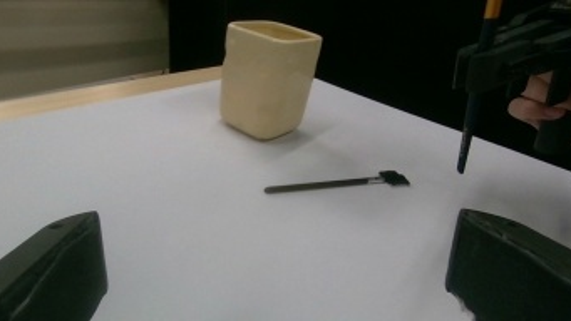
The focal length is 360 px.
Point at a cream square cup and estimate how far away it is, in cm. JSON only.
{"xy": [270, 79], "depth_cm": 36.4}
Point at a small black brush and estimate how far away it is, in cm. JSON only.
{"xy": [337, 183], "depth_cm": 35.3}
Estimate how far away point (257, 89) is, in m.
0.374
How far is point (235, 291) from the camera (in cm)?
23.1
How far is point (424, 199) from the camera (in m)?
0.358
